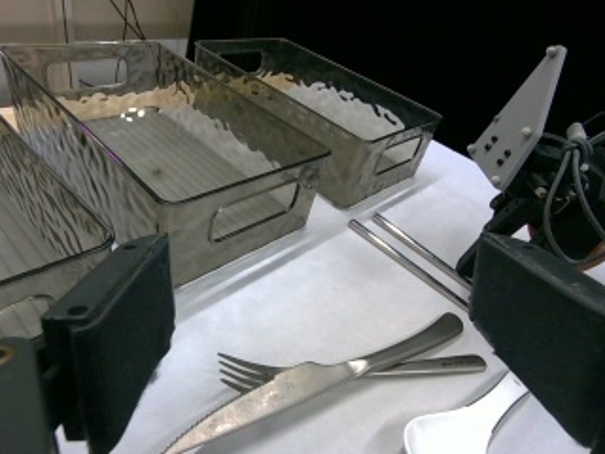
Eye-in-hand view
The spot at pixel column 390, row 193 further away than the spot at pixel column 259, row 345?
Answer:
Yes.
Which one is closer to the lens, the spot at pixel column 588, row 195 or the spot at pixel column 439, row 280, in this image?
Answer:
The spot at pixel column 588, row 195.
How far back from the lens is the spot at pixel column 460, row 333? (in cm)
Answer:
Around 31.1 cm.
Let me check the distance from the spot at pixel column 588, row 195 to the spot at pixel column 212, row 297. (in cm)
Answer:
Around 25.1 cm.
